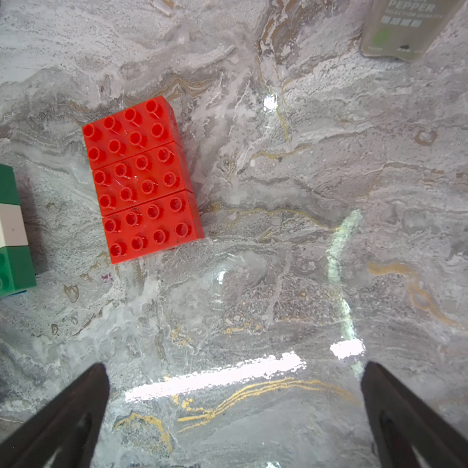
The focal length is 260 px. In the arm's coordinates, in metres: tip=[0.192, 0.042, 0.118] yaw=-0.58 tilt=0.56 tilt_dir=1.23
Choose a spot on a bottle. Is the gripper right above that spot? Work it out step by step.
Bottle: pixel (405, 24)
Going straight down, the gripper lands at: (255, 310)
Offset right in the image ≈ 0.094 m
Offset up in the image ≈ 0.172 m
Image right, in the arm's axes = (cos(yaw), sin(yaw)) = (cos(-0.58), sin(-0.58)) = (0.836, -0.548)
Image up, in the arm's axes = (-sin(yaw), cos(yaw)) = (0.548, 0.836)
Move = offset right × image right + offset up × image up = 0.094 × (0.836, -0.548) + 0.172 × (0.548, 0.836) = (0.173, 0.092) m
New position = tip + move = (0.192, 0.042) + (0.173, 0.092) = (0.365, 0.134) m
Distance to move = √(0.173² + 0.092²) = 0.196 m
Lined up (within 0.02 m)? 0.196 ≥ 0.02, so no
